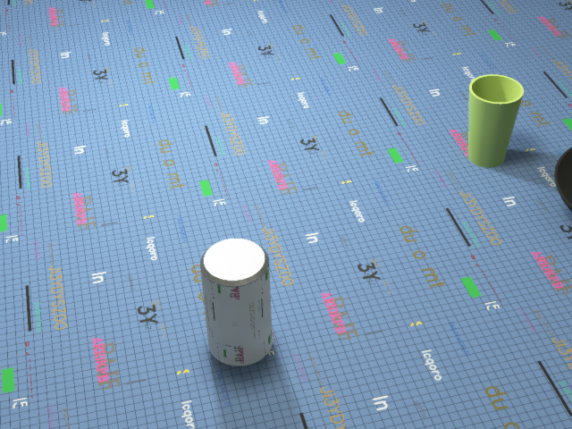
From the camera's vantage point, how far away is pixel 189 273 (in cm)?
105.8

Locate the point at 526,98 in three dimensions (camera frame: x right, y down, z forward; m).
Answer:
(0.336, -0.161, 1.311)

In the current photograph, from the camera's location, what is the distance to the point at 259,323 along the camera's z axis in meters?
0.919

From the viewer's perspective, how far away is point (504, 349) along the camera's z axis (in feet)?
3.162

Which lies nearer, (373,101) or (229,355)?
(229,355)

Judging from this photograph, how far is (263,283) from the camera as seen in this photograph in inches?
35.10

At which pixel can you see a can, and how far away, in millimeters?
[237, 301], 887 millimeters

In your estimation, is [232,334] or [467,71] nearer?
[232,334]

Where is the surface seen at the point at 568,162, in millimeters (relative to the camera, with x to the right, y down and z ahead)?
(344, -64, 1144)

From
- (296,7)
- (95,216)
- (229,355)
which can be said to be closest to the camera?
(229,355)

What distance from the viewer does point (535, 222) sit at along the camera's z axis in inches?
43.78

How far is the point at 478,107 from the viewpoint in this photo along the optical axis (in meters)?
1.137

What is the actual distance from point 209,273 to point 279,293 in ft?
0.541

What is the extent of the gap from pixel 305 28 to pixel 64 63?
0.373 meters

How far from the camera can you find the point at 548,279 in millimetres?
1040

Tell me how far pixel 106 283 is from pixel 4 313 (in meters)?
0.113

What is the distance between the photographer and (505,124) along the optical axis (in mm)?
1145

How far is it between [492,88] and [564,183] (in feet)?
0.498
